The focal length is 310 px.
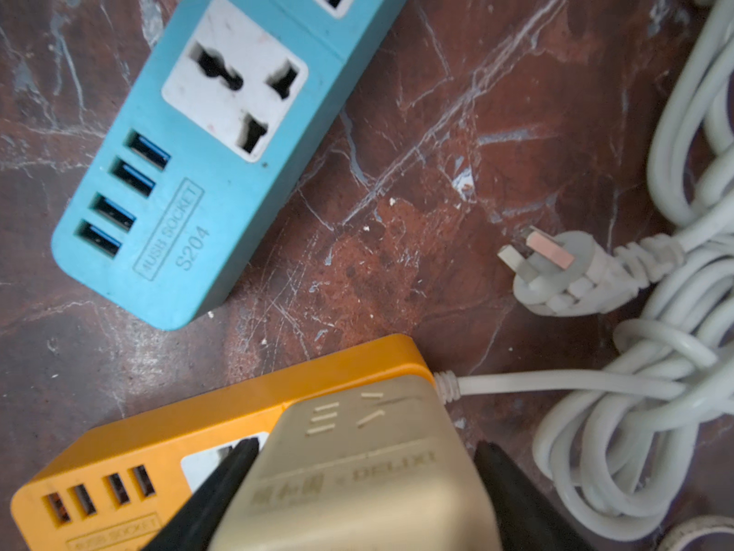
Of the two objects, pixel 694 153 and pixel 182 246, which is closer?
pixel 182 246

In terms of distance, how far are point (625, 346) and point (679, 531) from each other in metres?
0.124

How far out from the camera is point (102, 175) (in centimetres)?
9.7

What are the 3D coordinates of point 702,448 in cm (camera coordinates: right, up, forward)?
(18.4, -8.8, 16.8)

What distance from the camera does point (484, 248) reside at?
0.142 meters

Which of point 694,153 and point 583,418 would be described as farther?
point 694,153

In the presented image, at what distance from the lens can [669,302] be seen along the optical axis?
122 mm

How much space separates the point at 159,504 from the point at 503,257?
0.523 feet

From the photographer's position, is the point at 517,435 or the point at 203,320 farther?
the point at 517,435

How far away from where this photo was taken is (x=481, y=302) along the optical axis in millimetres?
146

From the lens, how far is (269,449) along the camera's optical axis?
0.278 feet

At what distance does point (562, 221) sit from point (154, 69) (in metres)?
0.167

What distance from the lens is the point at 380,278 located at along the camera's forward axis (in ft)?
0.460

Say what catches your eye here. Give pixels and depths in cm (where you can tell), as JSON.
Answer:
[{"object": "white cord", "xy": [723, 334]}, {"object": "orange strip", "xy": [166, 430], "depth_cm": 11.7}, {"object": "plug", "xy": [357, 482], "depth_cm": 6.3}]

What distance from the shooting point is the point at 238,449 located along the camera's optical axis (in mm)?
88

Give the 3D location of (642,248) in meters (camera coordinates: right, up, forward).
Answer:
(0.102, 0.009, 0.114)

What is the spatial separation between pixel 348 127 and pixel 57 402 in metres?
0.170

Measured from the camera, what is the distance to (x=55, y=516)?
0.371 feet
